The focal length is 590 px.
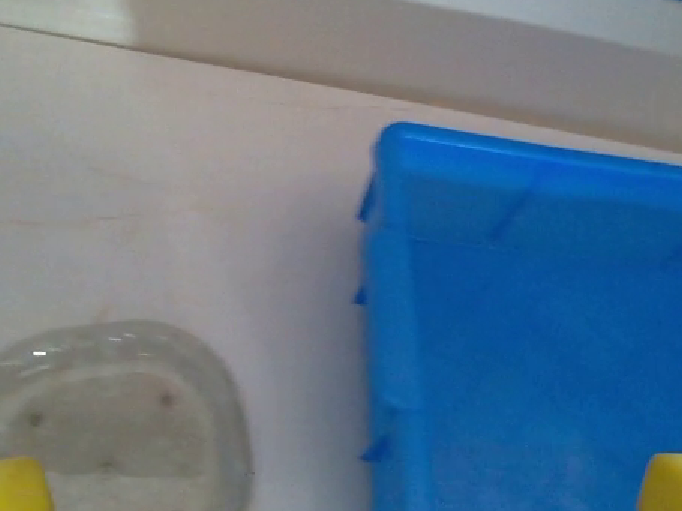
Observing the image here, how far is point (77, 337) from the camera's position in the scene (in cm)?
32.7

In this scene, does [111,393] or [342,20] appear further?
[342,20]

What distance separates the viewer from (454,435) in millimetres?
342

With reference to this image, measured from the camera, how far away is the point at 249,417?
32.5 cm

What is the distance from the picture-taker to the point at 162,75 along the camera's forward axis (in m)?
0.445

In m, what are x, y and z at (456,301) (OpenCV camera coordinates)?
(0.076, 0.031, 0.392)

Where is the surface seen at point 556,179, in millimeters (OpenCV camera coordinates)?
(133, -47, 365)

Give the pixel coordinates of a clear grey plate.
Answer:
(93,471)

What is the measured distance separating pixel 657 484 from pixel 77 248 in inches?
13.42

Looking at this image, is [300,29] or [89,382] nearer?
[89,382]

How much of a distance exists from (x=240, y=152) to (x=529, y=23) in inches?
9.43

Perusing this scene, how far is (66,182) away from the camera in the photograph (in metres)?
0.378

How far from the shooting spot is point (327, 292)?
1.242 ft

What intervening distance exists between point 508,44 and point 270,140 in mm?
202

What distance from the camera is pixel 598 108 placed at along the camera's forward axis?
0.519 meters

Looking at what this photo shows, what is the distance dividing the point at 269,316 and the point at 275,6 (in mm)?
233

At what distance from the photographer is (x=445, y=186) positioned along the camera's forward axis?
1.207 ft

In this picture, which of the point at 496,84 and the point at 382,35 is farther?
the point at 496,84
